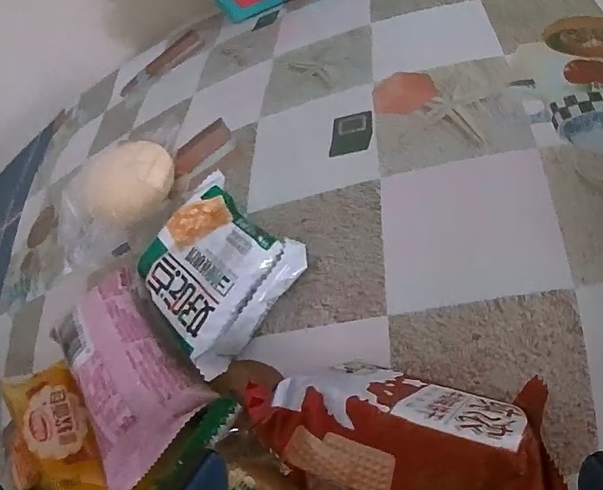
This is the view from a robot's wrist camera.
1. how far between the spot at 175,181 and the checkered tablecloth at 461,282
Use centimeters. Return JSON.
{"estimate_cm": 17.5}
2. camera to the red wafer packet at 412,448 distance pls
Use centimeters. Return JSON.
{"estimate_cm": 8.3}
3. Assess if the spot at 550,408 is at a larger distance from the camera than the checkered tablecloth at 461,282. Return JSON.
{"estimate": false}
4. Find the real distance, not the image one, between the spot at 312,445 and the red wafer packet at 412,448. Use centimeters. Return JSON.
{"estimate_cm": 2.6}
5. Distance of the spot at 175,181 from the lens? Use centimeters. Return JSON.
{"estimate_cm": 24.2}
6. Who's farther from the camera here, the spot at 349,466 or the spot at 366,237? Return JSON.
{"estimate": "spot at 366,237"}
